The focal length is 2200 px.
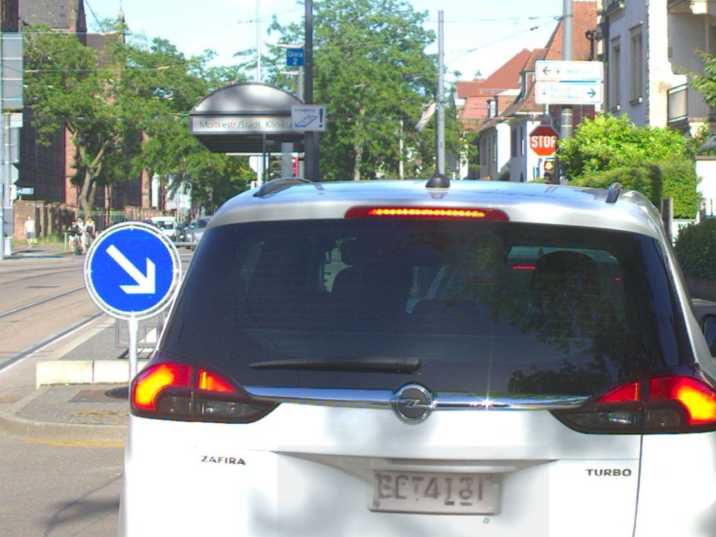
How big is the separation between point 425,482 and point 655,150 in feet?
169

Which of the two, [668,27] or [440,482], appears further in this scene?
[668,27]

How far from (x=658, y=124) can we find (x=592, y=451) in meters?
63.6

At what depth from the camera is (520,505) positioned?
588 cm

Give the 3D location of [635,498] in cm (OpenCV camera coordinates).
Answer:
(73, 60, 582)

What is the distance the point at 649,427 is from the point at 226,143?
29.9 m

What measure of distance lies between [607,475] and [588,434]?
0.13 meters

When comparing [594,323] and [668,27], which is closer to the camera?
[594,323]

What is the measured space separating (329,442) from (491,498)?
1.49 ft

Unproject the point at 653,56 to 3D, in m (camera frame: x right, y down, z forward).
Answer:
(9.44, -6.72, 70.01)

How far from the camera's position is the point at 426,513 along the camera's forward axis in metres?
5.86

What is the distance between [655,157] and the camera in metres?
56.7

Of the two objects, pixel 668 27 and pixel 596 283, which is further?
pixel 668 27

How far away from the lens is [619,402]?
577 centimetres

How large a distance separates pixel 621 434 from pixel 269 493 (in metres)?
0.95

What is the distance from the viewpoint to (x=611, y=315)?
5890 mm

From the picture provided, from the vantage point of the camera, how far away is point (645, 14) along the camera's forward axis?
71007 mm

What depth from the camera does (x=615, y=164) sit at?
5651cm

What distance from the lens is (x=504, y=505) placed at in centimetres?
586

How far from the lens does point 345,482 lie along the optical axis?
587cm

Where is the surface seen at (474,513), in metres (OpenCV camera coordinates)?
(0.31, 0.65, 5.84)
